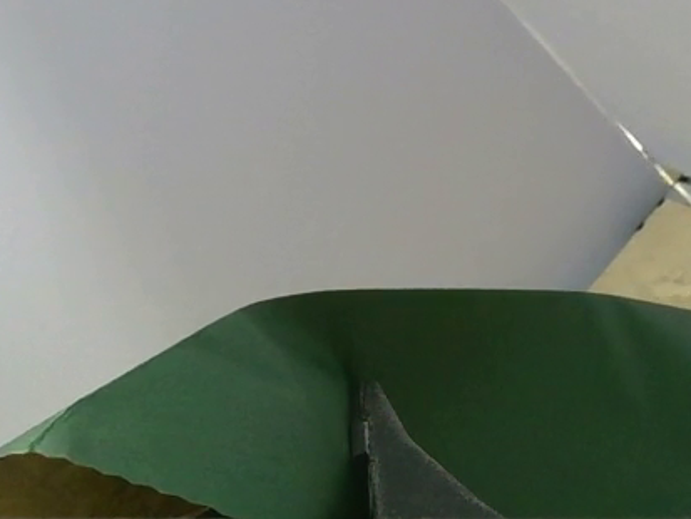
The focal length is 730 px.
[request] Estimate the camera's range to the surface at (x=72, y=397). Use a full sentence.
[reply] The surface at (x=72, y=397) has a depth from the camera of 643 millimeters.
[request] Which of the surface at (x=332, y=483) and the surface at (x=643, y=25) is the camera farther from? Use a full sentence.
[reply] Comparing the surface at (x=643, y=25) and the surface at (x=332, y=483), the more distant object is the surface at (x=643, y=25).
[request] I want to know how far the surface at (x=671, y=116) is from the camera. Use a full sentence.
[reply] The surface at (x=671, y=116) is at a depth of 585 millimeters.
